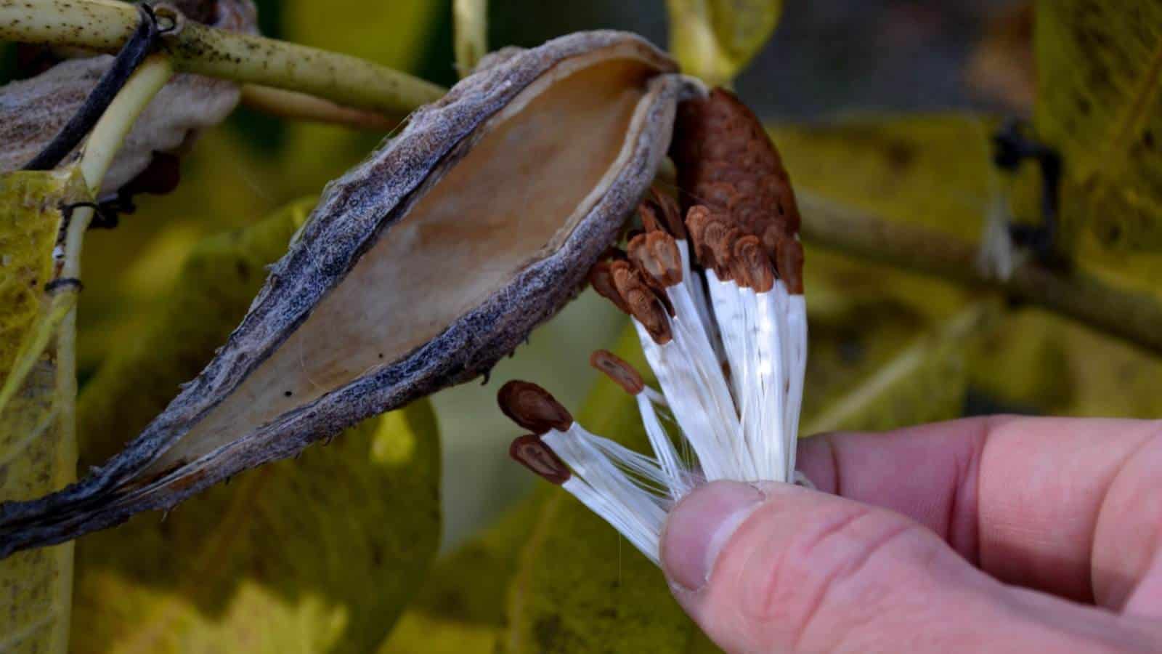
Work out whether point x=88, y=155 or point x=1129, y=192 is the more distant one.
point x=1129, y=192

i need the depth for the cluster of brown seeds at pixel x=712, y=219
around 21.3 centimetres

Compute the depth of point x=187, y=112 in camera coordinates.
around 21.9 centimetres

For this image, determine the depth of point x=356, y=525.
around 23.9 centimetres

